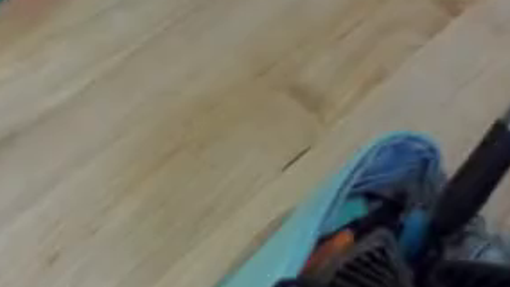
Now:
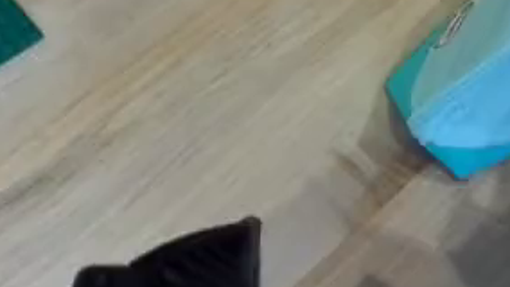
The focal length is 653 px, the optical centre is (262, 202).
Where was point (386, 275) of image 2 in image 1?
out of view
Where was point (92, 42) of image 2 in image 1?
out of view
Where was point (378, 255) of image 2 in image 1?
out of view
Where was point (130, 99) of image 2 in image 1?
out of view
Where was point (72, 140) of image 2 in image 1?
out of view
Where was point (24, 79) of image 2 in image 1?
out of view
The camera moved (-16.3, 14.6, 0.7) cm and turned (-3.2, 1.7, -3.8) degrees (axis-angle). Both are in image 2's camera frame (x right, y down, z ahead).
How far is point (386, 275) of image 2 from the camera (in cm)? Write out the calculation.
Same point in image 1: out of view, so can't triangulate
Estimated depth ≈ 37.1 cm
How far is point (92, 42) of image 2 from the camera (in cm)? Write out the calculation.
Same point in image 1: out of view, so can't triangulate
Estimated depth ≈ 37.4 cm
